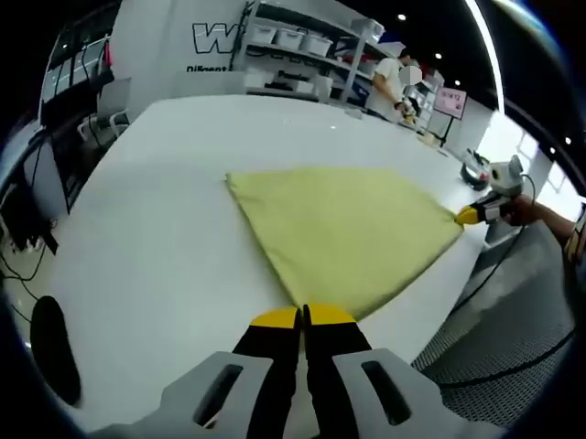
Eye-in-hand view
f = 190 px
Looking at this photo, what's the depth of the white table at (156,238)?
The white table at (156,238) lies at roughly 154 millimeters from the camera.
Is the person at (389,87) more remote from the camera than the yellow-green garment at (343,229)?
Yes.
So how far away from us is the spot at pixel (287,194) in this picture?
The distance between the lens and the spot at pixel (287,194) is 243 millimeters.
does the spot at pixel (208,288) exceed 100 millimeters in distance from the camera
Yes.
I'd like the distance from the camera to the spot at pixel (352,86).
The spot at pixel (352,86) appears at a camera distance of 2771 millimeters.
At what distance from the camera does the spot at pixel (228,269) appear?
The depth of the spot at pixel (228,269) is 152 millimeters.
Measured from the camera, is the spot at pixel (452,237) farther than the spot at pixel (189,246)?
Yes.
